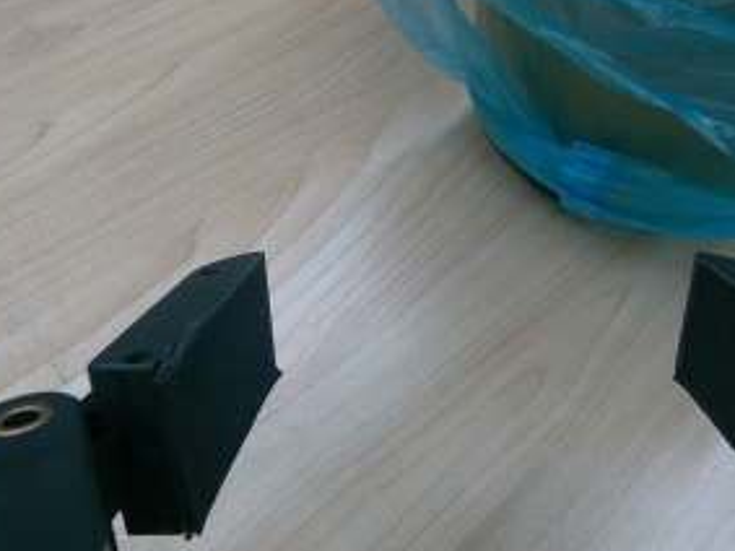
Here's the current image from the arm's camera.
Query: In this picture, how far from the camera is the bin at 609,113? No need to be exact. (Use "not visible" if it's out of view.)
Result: about 188 mm
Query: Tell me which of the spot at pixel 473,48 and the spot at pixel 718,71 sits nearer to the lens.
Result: the spot at pixel 718,71
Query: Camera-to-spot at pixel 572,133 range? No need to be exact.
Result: about 205 mm
